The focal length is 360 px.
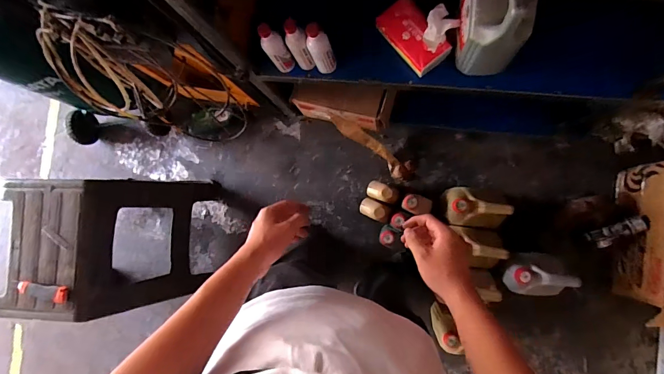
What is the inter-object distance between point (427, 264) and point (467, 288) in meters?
0.058

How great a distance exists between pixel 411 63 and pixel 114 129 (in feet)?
4.491

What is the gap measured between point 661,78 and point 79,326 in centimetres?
215.4

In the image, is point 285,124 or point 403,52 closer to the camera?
point 403,52

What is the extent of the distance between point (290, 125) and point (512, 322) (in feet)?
3.700

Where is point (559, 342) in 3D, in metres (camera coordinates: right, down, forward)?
(0.816, 0.556, 1.260)

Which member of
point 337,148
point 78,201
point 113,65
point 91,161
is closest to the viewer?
point 113,65

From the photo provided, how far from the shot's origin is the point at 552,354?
1.258 m

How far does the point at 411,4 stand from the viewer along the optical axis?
88.0 cm

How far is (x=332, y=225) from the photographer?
142.0cm

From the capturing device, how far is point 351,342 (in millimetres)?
398

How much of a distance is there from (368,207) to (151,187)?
703 millimetres

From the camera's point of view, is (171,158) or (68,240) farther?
(171,158)

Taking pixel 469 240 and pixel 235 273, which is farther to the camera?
pixel 469 240

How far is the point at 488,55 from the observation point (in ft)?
2.509

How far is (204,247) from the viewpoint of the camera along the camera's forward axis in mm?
1491

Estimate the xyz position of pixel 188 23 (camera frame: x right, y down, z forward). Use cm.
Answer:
(-28.7, -32.7, 72.2)

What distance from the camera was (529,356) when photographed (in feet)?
4.144

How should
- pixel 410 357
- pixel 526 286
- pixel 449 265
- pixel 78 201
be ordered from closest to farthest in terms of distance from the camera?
pixel 410 357, pixel 449 265, pixel 78 201, pixel 526 286

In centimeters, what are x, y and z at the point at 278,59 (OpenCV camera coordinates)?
(-13.2, -31.5, 88.9)

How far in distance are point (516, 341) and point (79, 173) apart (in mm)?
1931

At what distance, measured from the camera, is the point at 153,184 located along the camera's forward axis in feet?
3.794

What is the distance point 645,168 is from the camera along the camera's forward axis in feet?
3.677
